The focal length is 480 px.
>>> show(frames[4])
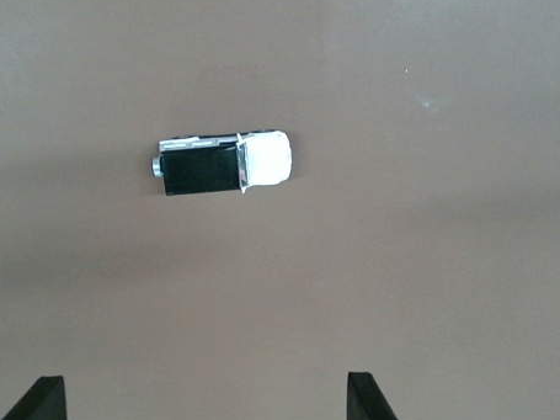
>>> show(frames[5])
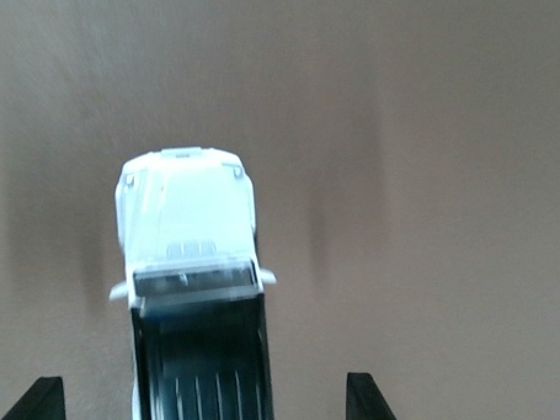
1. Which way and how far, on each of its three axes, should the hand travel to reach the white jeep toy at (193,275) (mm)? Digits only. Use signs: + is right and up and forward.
(-3, +44, -22)
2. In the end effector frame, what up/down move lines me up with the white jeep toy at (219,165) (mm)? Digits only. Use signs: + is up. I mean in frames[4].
+74
